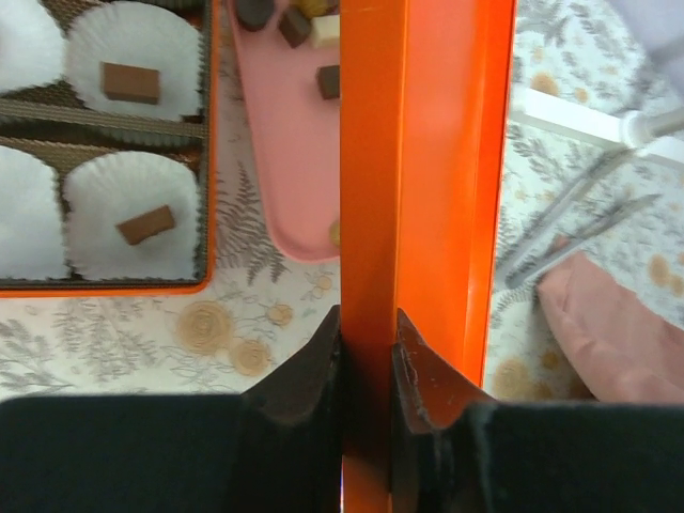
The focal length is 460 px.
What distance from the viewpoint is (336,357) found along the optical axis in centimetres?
10.1

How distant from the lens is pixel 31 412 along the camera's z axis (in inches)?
1.37

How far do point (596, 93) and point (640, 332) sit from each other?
0.933 feet

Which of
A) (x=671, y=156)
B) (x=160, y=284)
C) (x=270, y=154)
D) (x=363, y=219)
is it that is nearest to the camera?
(x=363, y=219)

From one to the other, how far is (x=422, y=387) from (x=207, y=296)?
0.948 ft

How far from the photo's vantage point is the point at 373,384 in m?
0.110

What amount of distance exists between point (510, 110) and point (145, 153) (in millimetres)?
339

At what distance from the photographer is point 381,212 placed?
101 millimetres

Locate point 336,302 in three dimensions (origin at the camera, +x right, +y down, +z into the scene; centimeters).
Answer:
(-0.4, 3.8, 38.2)

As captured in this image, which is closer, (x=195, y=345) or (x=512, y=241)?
(x=195, y=345)

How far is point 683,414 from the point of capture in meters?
0.031

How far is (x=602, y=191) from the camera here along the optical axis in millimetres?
515

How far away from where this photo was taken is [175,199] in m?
0.336

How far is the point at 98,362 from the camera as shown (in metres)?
0.318

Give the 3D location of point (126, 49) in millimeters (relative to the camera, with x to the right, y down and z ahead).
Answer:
(-149, -144, 330)

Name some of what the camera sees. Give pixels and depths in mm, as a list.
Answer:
- box (64, 288): 270 mm

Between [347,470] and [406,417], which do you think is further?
[347,470]

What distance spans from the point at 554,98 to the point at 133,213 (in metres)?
0.417
